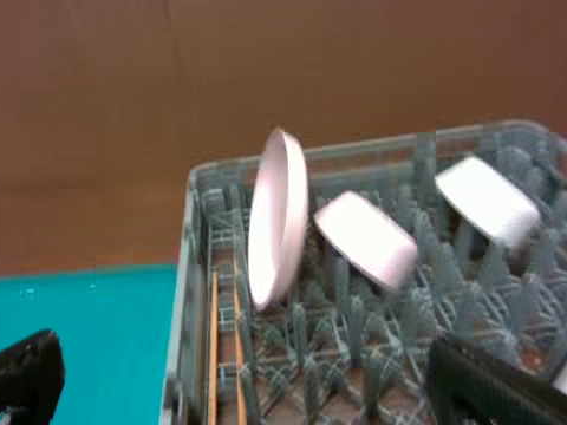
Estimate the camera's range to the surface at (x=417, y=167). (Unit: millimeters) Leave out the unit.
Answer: 578
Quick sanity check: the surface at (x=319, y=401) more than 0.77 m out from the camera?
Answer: No
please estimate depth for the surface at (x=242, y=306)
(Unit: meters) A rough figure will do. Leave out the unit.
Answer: 0.41
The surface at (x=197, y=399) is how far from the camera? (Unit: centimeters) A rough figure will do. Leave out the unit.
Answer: 33
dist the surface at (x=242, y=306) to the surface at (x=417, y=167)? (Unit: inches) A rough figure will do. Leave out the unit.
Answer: 13
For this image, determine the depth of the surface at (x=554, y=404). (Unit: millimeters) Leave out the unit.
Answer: 65
